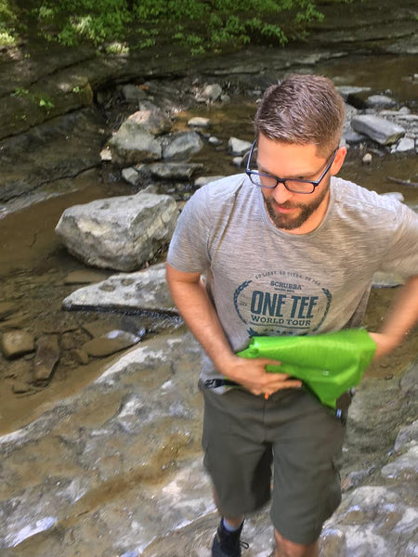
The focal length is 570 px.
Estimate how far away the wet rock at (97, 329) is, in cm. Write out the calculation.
Edge pixels: (85, 332), (115, 324)
True span: about 26.7 cm
Apparent span = sqrt((115 - 85)^2 + (332 - 324)^2) = 31 px
Depth = focal length * true span / apparent span = 570 * 26.7 / 31 = 490.9 cm
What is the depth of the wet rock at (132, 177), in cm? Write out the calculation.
Edge pixels: (121, 176), (140, 176)
True span: about 26.4 cm
Apparent span = 140 - 121 = 19 px
Depth = focal length * true span / apparent span = 570 * 26.4 / 19 = 792.0 cm
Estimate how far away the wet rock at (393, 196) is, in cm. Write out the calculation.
Edge pixels: (381, 194), (404, 202)
True span: about 27.6 cm
Apparent span = sqrt((404 - 381)^2 + (202 - 194)^2) = 24 px
Depth = focal length * true span / apparent span = 570 * 27.6 / 24 = 655.5 cm
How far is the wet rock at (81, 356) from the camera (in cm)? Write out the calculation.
Edge pixels: (73, 349), (87, 363)
True span: about 16.8 cm
Apparent span = sqrt((87 - 73)^2 + (363 - 349)^2) = 20 px
Depth = focal length * true span / apparent span = 570 * 16.8 / 20 = 478.8 cm
